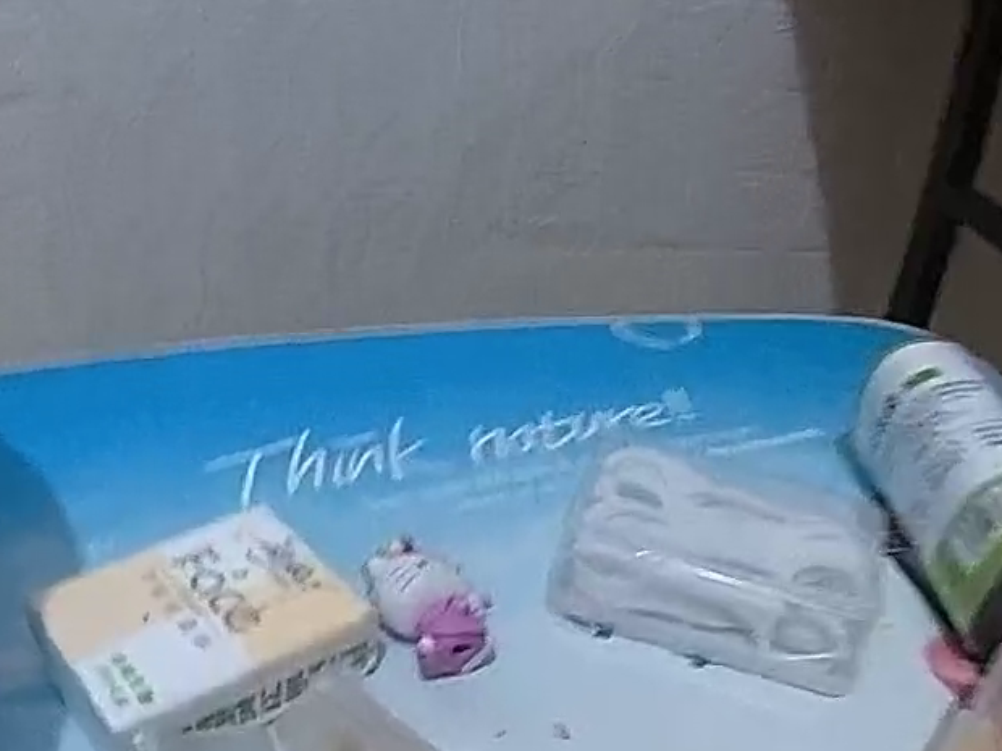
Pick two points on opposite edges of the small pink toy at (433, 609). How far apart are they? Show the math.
True size ≈ 3.5 cm
Edges: (386, 545), (477, 668)
Size in pixels = √((477 − 386)² + (668 − 545)²) = 153 px
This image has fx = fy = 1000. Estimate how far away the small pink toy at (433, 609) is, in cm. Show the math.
Distance = focal length × true size / size in pixels = 1000 × 3.5 / 153 = 22.9 cm
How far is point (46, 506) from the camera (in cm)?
26.7
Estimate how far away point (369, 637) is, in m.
0.21
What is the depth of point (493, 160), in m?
0.74
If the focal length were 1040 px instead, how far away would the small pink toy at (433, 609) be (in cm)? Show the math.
Distance = focal length × true size / size in pixels = 1040 × 3.5 / 153 = 23.8 cm
